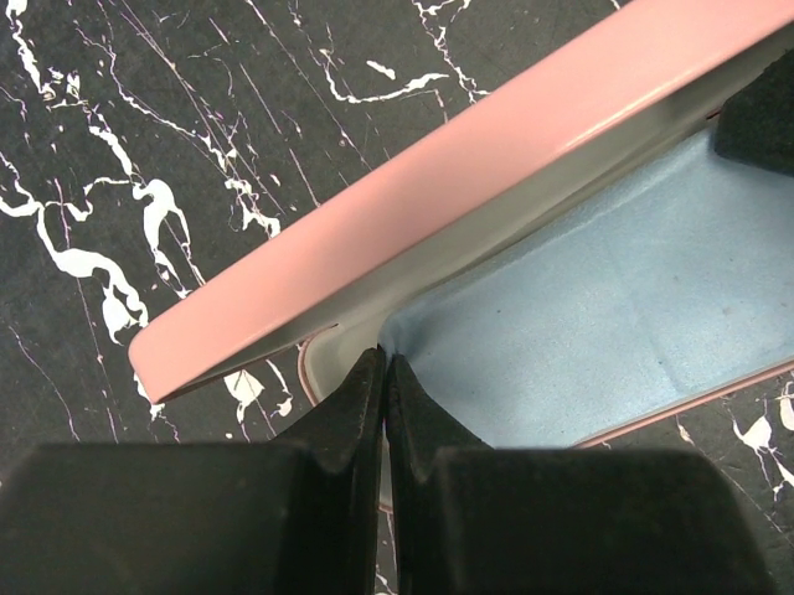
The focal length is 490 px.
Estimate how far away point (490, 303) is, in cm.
14.9
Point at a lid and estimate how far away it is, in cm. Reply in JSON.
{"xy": [313, 278], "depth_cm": 8.3}
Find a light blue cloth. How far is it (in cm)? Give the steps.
Location: (651, 298)
Endpoints: (561, 218), (672, 405)
Apparent size = sqrt((672 - 561)^2 + (405 - 218)^2) = 217 px
Actual size ≈ 6.7 cm
Distance from the camera = focal length * actual size / apparent size = 490 * 6.7 / 217 = 15.1 cm
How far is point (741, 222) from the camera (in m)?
0.134
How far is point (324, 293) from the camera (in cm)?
8.3
